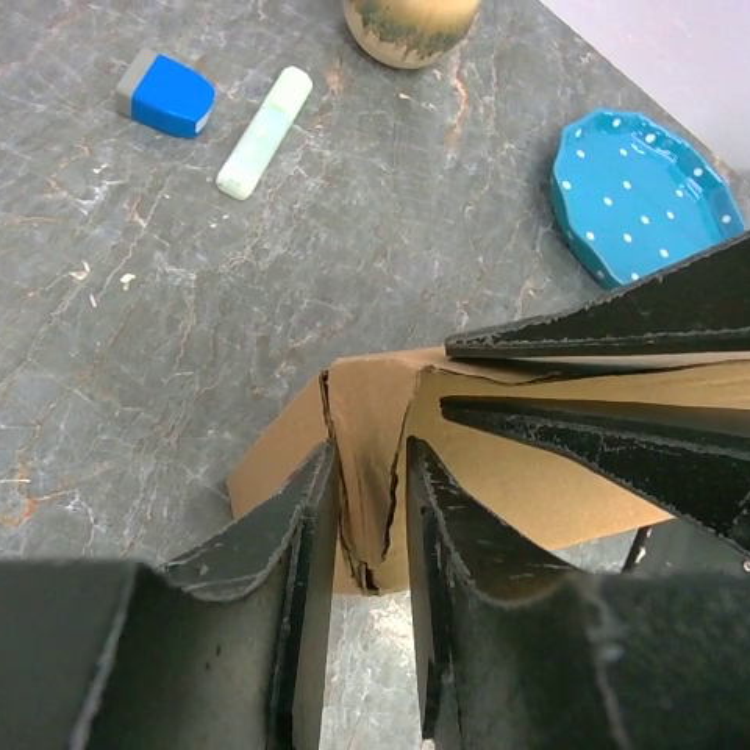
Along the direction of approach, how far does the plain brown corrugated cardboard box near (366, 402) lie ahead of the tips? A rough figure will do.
1 centimetre
